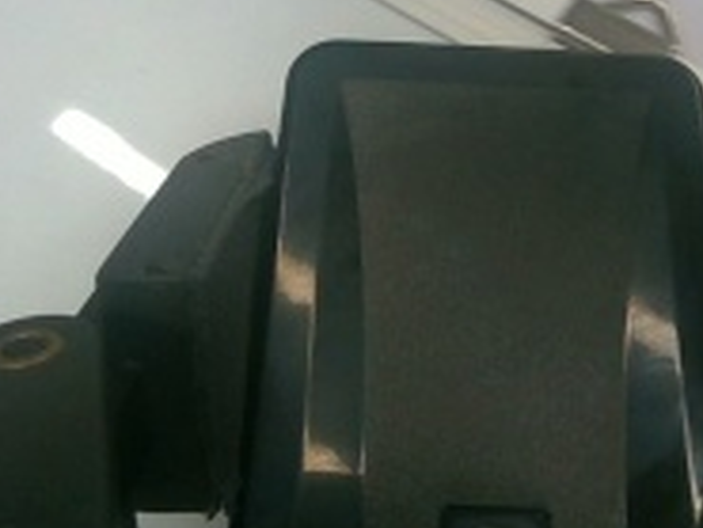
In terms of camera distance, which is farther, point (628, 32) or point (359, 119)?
point (628, 32)

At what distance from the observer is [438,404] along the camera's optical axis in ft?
0.247

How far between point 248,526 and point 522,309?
0.032 m

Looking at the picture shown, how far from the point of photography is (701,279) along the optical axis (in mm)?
81

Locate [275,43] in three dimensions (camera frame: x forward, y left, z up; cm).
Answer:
(13.1, 1.2, 3.5)

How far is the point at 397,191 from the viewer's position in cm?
8.4

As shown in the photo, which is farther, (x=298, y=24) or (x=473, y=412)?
(x=298, y=24)

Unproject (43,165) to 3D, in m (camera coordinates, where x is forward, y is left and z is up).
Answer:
(0.125, 0.045, 0.015)

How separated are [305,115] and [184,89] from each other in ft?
0.147

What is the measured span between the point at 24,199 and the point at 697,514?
0.098 metres

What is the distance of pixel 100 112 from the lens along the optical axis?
0.420ft

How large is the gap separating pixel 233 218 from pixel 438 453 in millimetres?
30

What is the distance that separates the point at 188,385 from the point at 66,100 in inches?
2.87

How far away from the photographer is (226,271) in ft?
0.254

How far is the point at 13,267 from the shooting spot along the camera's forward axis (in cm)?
11.9

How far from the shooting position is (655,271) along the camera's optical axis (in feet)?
0.262

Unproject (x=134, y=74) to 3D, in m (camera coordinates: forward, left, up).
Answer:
(0.130, 0.033, 0.030)

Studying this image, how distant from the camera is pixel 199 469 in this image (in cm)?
7.6

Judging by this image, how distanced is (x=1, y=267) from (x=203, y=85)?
3.9 centimetres

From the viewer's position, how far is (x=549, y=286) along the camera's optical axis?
0.079 meters

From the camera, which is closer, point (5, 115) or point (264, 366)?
point (264, 366)
